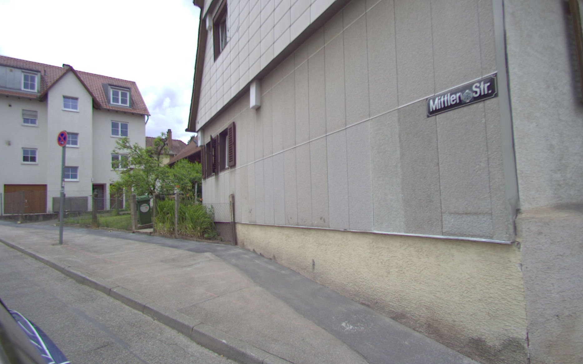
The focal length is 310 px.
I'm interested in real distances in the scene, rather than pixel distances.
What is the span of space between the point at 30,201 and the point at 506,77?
2903 centimetres

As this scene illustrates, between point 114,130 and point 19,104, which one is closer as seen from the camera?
point 19,104

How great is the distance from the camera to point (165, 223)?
9005 millimetres

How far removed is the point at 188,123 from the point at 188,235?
389cm

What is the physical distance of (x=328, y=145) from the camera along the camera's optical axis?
4.23 m

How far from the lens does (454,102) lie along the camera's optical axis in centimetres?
265

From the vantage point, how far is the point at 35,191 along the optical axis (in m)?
22.8

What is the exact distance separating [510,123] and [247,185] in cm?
511

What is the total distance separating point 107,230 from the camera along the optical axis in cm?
1060

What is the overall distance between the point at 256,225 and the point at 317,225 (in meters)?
2.14

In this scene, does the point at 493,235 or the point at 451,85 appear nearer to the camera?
the point at 493,235

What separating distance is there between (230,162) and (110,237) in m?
4.82

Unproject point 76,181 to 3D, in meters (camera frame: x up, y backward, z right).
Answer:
(0.07, -27.69, -19.39)

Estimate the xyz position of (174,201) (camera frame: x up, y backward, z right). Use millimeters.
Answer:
(-550, -8757, -3321)

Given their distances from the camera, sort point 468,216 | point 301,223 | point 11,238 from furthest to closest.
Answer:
point 11,238 > point 301,223 > point 468,216

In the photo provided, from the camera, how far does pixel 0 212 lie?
2130cm

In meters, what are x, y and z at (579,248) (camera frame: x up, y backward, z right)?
(-0.46, -2.28, 2.06)

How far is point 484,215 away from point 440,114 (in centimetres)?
94

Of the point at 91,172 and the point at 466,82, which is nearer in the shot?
the point at 466,82

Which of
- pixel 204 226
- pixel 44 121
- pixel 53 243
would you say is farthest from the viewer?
pixel 44 121

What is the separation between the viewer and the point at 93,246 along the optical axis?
818 centimetres

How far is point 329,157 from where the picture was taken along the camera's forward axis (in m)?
4.21

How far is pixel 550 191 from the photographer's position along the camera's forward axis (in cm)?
251
